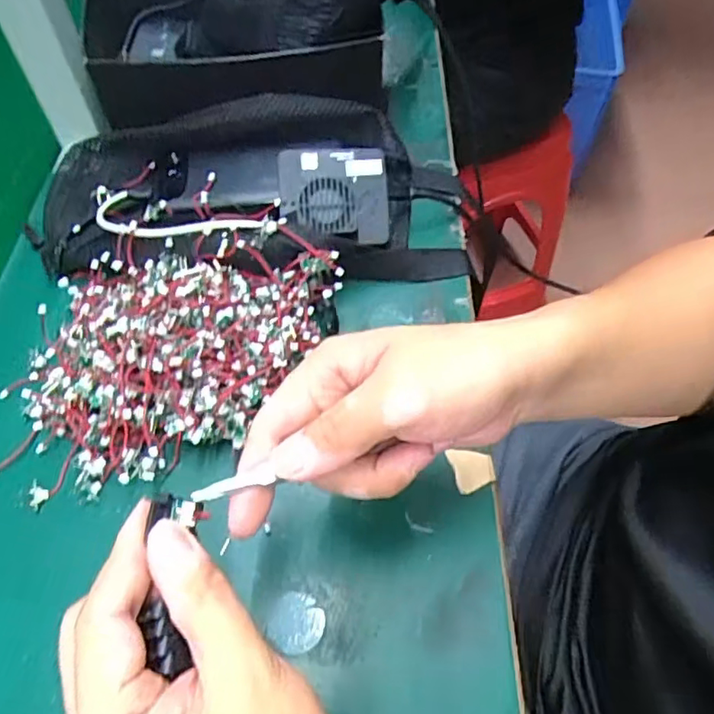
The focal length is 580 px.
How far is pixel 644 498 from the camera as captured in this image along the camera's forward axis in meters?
0.380

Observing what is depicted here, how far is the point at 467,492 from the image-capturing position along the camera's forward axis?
1.115ft

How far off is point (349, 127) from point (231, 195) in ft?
0.367

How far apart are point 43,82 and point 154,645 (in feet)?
1.404

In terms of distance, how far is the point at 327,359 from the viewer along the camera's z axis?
0.258 meters

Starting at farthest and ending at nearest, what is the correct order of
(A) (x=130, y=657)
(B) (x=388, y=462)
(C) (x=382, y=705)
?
1. (C) (x=382, y=705)
2. (B) (x=388, y=462)
3. (A) (x=130, y=657)

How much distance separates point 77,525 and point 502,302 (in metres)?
0.995

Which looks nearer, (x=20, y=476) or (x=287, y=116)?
(x=20, y=476)

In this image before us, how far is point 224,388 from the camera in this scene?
1.131ft

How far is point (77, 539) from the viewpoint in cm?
32.2

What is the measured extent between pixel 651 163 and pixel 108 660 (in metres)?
1.785

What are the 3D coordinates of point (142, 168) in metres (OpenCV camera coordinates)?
(-0.171, -0.150, 0.462)

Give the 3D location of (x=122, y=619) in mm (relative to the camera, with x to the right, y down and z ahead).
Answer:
(-84, 94, 209)

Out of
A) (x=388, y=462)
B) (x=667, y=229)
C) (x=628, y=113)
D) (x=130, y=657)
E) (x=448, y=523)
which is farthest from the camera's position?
(x=667, y=229)

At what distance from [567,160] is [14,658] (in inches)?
40.35

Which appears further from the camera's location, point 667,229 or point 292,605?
point 667,229

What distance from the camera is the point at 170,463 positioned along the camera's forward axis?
0.343 metres

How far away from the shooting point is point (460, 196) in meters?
0.477

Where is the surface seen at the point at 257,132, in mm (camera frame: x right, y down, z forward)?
(-78, -176, 456)

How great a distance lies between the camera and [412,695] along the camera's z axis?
0.957 feet

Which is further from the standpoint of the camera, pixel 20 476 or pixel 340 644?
pixel 20 476

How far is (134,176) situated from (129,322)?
186mm

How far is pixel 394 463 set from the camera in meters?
0.251
